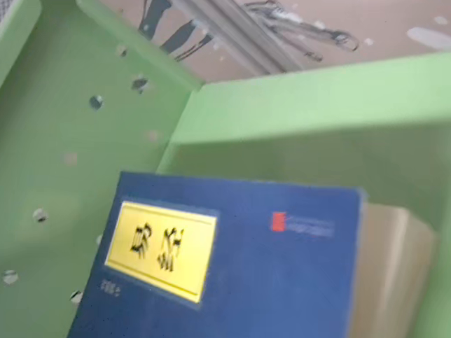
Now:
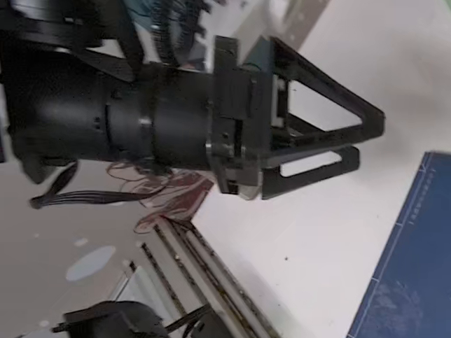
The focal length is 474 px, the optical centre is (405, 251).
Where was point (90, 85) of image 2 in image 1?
moved
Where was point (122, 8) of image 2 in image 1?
moved
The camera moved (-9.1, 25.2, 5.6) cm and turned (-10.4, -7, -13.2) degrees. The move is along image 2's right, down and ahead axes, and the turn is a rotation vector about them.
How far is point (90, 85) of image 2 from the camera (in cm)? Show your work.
Match in image 1: it moved, so can't triangulate
Depth by eye: about 26.1 cm
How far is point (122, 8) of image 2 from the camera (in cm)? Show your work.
Match in image 1: it moved, so can't triangulate
Depth by eye: about 25.2 cm
